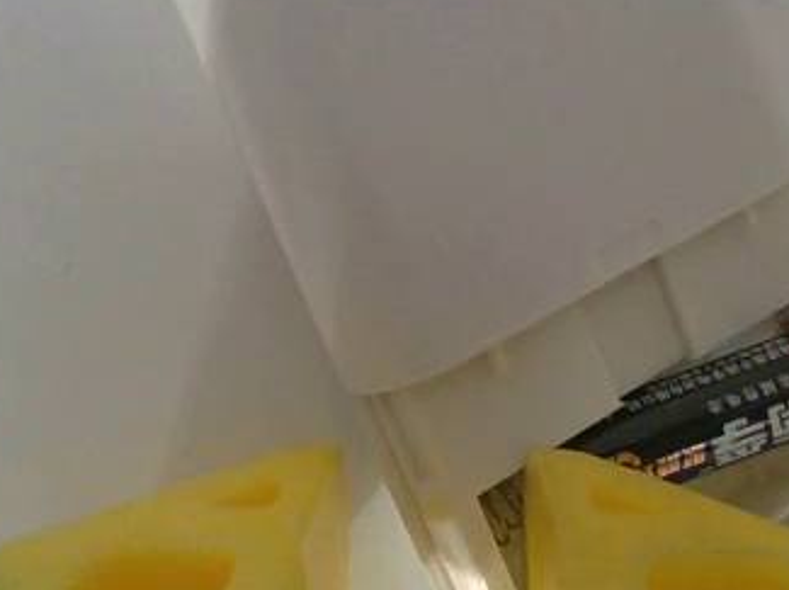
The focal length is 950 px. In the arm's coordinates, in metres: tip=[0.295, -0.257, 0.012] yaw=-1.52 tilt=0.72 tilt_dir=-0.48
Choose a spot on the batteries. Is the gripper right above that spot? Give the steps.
Batteries: at (746, 409)
Spot straight below the gripper: (436, 496)
Offset right in the picture ≈ 0.026 m
Offset up in the picture ≈ 0.010 m
Picture right, in the arm's axes = (cos(yaw), sin(yaw)) = (cos(-1.52), sin(-1.52)) = (0.051, -0.999)
Picture up, in the arm's axes = (-sin(yaw), cos(yaw)) = (0.999, 0.051)
Move = offset right · picture right + offset up · picture up = 0.026 · (0.051, -0.999) + 0.010 · (0.999, 0.051) = (0.011, -0.025) m
Goal = tip + move = (0.295, -0.257) + (0.011, -0.025) = (0.306, -0.282) m
Distance to move = √(0.011² + (-0.025)²) = 0.027 m
Lined up (within 0.02 m)? 0.027 ≥ 0.02, so no
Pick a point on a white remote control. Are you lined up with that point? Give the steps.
White remote control: at (479, 108)
Spot straight below the gripper: (436, 496)
Offset right in the picture ≈ -0.003 m
Offset up in the picture ≈ 0.036 m
Picture right, in the arm's axes = (cos(yaw), sin(yaw)) = (cos(-1.52), sin(-1.52)) = (0.051, -0.999)
Picture up, in the arm's axes = (-sin(yaw), cos(yaw)) = (0.999, 0.051)
Move = offset right · picture right + offset up · picture up = -0.003 · (0.051, -0.999) + 0.036 · (0.999, 0.051) = (0.036, 0.005) m
Goal = tip + move = (0.295, -0.257) + (0.036, 0.005) = (0.331, -0.252) m
Distance to move = √(0.036² + 0.005²) = 0.036 m
Lined up (within 0.02 m)? 0.036 ≥ 0.02, so no
